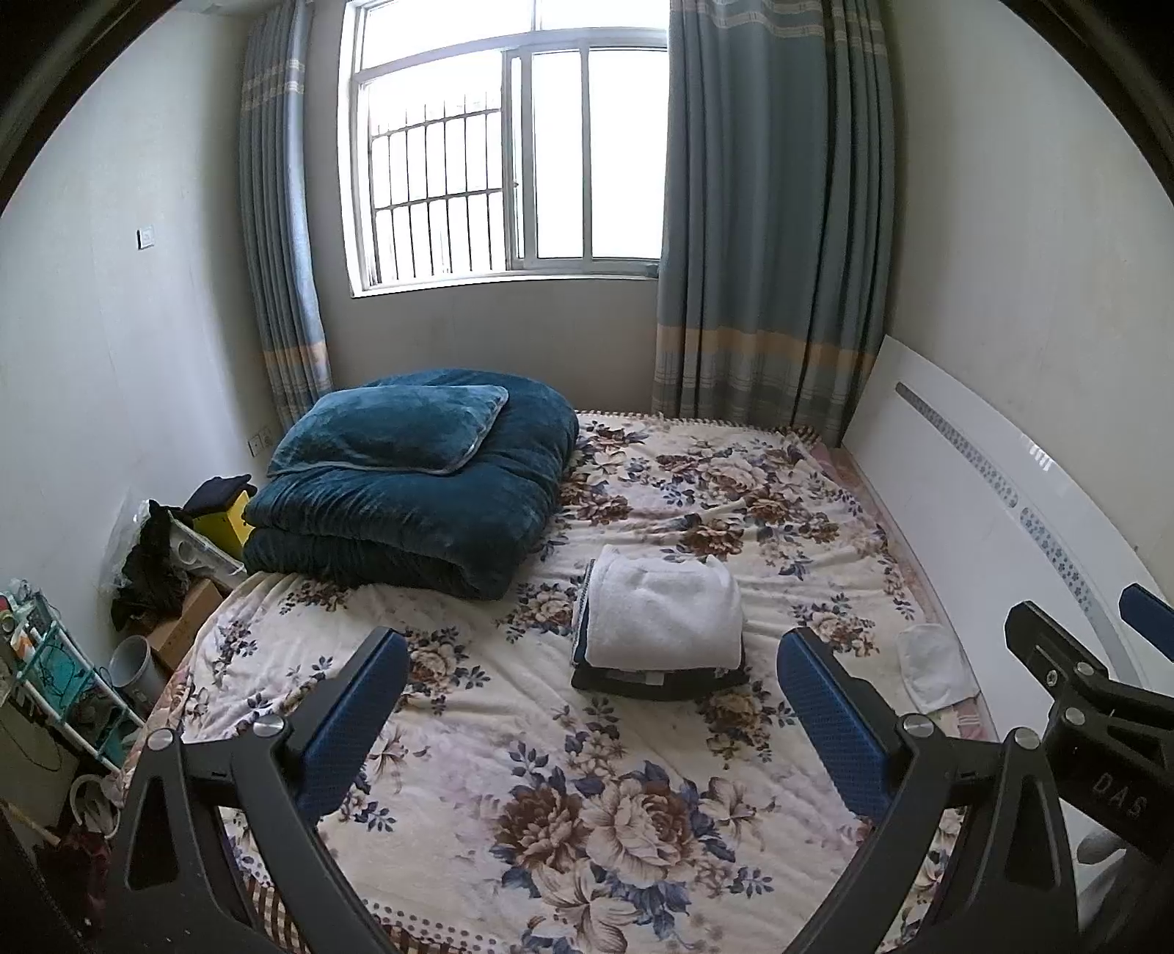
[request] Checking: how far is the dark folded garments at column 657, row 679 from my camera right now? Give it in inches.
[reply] Roughly 26.4 in from the viewpoint.
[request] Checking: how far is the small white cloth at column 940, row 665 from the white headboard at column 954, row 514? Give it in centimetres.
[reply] Looks like 46.0 cm.
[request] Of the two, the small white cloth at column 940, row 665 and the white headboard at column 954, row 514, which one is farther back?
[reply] I'd go with the white headboard.
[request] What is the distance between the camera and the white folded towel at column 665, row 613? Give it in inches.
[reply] I'd say 26.3 in.
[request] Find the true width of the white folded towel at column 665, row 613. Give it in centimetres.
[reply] Just about 23.9 cm.
